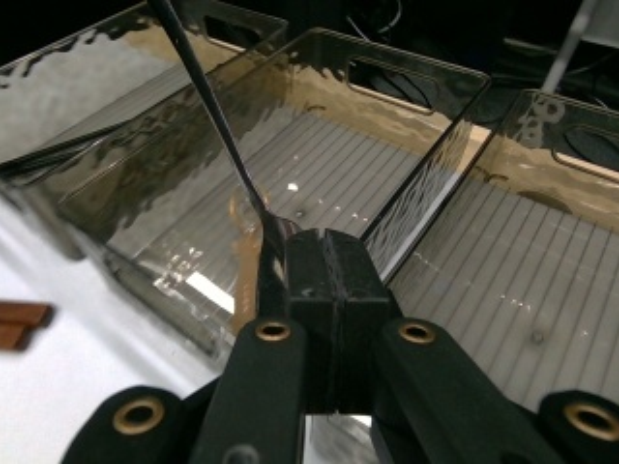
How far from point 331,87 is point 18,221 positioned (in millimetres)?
289

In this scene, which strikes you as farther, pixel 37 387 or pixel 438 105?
pixel 438 105

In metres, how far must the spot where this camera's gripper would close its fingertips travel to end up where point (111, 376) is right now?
0.189

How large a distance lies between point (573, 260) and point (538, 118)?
0.099 metres

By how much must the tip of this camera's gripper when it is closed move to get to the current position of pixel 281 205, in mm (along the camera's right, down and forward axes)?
(-23, -27, 212)

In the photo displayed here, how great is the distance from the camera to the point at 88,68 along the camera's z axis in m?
0.384

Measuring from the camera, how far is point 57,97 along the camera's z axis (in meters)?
0.372

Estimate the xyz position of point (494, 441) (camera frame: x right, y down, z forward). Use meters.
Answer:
(0.021, 0.024, 0.050)

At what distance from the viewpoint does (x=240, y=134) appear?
34.2cm

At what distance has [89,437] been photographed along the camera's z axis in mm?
49

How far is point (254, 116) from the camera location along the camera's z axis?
0.347m

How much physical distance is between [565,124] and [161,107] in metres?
0.277

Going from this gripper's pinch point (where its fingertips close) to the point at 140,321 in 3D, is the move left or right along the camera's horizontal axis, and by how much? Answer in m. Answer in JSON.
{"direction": "left", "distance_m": 0.108}

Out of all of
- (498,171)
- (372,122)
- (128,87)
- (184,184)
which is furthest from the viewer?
(128,87)

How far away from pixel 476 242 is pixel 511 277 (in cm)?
3.2

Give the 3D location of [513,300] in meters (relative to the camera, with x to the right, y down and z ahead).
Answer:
(0.126, 0.043, 0.270)

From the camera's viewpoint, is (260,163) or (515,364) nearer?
(515,364)

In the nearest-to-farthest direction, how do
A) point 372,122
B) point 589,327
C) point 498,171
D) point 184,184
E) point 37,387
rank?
point 37,387 < point 589,327 < point 184,184 < point 498,171 < point 372,122

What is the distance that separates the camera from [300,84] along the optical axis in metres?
0.383

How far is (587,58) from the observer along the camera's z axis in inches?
60.54

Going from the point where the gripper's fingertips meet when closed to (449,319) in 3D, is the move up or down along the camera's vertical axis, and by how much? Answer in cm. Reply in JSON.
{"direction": "down", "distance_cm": 4.7}

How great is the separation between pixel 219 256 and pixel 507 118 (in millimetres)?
225

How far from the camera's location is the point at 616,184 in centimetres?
30.1

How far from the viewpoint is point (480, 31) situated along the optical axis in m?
1.537

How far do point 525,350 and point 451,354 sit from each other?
0.215 metres

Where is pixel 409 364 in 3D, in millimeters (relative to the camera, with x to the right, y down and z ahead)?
(15, 20, 64)

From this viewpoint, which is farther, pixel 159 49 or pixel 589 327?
pixel 159 49
